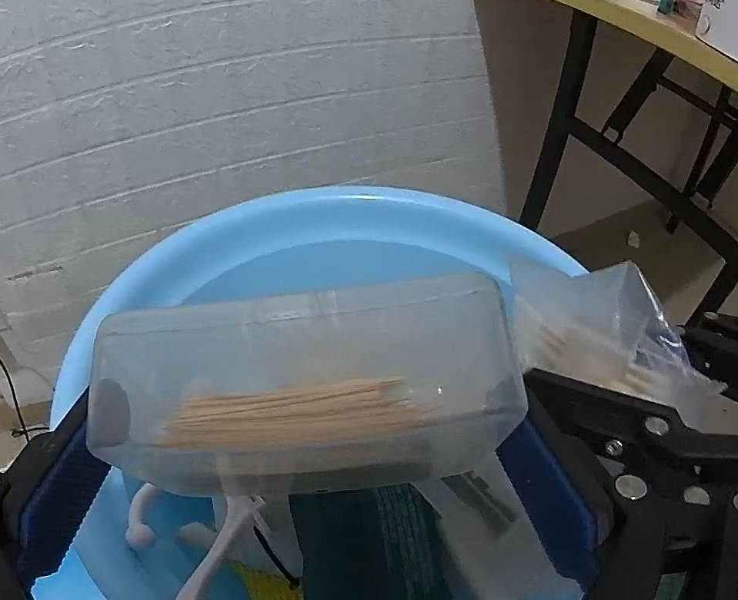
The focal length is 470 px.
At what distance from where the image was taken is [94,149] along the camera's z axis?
491mm

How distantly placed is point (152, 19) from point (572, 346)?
526mm

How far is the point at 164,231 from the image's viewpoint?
62.8cm

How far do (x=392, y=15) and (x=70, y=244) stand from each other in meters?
0.55

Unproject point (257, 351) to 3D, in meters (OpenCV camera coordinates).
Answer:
(-0.022, 0.010, 0.092)

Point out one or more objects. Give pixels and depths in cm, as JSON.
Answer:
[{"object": "blue basin", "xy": [165, 292], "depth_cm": 21.8}, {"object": "dark green packet", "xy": [380, 569], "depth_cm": 13.3}]

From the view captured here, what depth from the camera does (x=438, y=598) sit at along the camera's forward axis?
13.3 cm

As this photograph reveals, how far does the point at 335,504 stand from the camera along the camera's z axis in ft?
0.46

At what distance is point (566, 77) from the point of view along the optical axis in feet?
2.12

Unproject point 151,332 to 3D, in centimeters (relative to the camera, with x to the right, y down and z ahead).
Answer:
(-4.4, 0.7, 9.0)

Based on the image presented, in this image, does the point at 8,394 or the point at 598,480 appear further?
the point at 8,394

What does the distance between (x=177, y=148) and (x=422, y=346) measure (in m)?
0.56

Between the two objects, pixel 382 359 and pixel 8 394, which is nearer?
pixel 382 359

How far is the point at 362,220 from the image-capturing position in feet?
0.87

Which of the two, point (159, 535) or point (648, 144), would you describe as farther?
point (648, 144)

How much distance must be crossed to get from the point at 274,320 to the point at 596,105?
3.276 feet

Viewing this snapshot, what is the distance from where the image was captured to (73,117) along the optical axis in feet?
1.47

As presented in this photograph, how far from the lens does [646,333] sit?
14.1 cm
